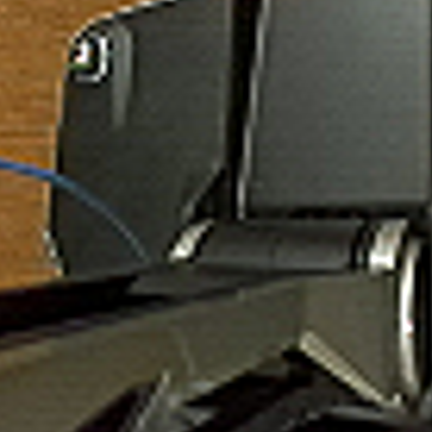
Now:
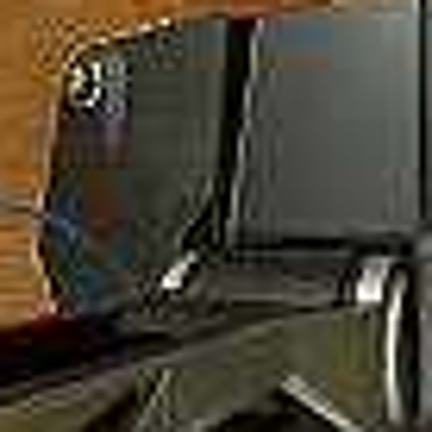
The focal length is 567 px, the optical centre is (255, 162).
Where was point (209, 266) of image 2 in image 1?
[222, 234]
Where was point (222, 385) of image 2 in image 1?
[239, 344]
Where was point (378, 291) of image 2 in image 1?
[391, 257]
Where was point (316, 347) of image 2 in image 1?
[330, 310]
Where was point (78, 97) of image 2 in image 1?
[84, 72]
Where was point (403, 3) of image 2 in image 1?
out of view
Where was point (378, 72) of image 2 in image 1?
[388, 39]
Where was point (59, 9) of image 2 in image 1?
out of view
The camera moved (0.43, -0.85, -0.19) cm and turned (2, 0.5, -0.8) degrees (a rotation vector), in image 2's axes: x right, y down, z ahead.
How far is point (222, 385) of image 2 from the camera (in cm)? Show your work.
Match in image 1: (239, 344)
Lens distortion: small
Without the rotation = (239, 344) rotated by (-2, -0.5, 0.8) degrees = (231, 366)
Disparity in y = 366 − 385 = -19 px
Pixels from centre = 366 − 162 = 204 px
Depth = (focal length × move down − pixels from centre × move ahead) ÷ disparity = (567 × (-0.85) − 204 × (-0.19)) ÷ (-19) = (-481.95 − (-38.76)) ÷ (-19) = -443.19 ÷ (-19) = 23.3 cm
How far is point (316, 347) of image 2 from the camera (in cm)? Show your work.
Match in image 1: (330, 310)
Lens distortion: small
Without the rotation = (330, 310) rotated by (-2, -0.5, 0.8) degrees = (323, 332)
Disparity in y = 332 − 347 = -15 px
Pixels from centre = 332 − 162 = 170 px
Depth = (focal length × move down − pixels from centre × move ahead) ÷ disparity = (567 × (-0.85) − 170 × (-0.19)) ÷ (-15) = (-481.95 − (-32.3)) ÷ (-15) = -449.65 ÷ (-15) = 30.0 cm
